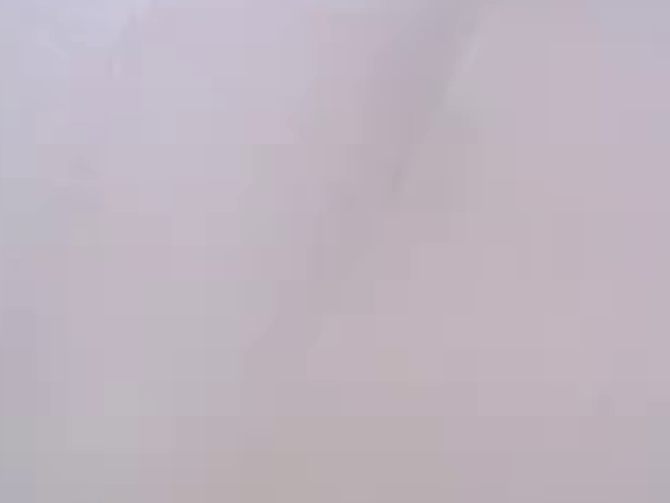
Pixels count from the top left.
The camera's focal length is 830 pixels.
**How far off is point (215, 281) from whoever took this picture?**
About 70.7 centimetres.

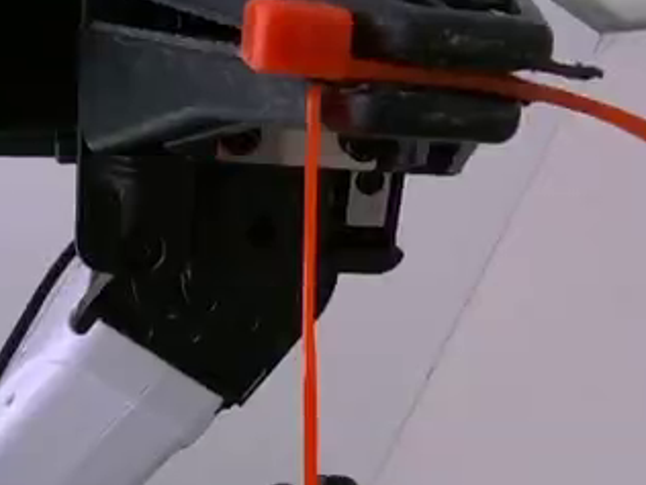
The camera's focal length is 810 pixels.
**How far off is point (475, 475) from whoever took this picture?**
About 76.6 centimetres.

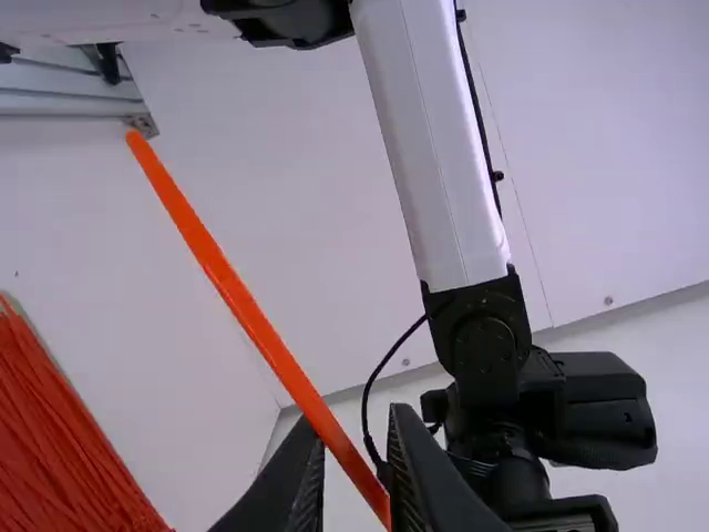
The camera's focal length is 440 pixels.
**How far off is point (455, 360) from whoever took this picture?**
About 25.8 centimetres.

